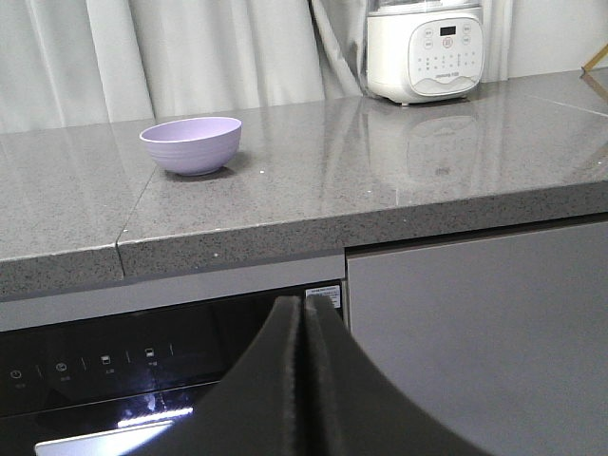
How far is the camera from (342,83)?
3.536ft

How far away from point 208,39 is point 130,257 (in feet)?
2.228

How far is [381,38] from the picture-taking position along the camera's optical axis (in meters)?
0.908

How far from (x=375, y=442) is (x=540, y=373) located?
67.0cm

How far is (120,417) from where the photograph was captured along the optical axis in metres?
0.563

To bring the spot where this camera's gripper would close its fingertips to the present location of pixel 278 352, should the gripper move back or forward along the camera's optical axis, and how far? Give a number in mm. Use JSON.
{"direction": "back", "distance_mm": 32}

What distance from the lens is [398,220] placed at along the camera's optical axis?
49.1 centimetres

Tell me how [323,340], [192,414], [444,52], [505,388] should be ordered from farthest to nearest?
[444,52] > [505,388] > [323,340] > [192,414]

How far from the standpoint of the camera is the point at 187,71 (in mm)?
1029

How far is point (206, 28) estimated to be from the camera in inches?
39.14

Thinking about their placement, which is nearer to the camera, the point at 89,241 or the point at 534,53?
the point at 89,241

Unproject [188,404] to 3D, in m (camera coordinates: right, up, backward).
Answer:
(-0.138, -0.229, -0.570)

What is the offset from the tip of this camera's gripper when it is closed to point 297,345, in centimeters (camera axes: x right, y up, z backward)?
(-0.1, 0.4, 2.7)

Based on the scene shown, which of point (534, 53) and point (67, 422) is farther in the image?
point (534, 53)

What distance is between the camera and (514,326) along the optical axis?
1.935ft

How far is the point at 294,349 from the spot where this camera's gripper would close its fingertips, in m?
0.030

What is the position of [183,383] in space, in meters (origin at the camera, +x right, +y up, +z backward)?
(-0.141, -0.199, -0.557)

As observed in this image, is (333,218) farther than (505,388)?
No

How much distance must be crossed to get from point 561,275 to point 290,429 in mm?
591

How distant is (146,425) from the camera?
0.573m

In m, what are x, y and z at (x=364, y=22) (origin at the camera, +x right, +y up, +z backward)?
(0.132, 0.421, -1.041)

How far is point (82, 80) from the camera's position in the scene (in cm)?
100.1

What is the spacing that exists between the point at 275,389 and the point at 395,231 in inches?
17.02

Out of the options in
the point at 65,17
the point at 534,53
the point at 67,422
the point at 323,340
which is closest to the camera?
the point at 323,340

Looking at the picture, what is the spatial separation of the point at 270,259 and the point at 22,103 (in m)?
0.798

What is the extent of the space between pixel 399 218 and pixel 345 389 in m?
0.425

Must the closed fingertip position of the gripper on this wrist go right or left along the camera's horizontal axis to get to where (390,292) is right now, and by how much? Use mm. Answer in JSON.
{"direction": "right", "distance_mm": 100}
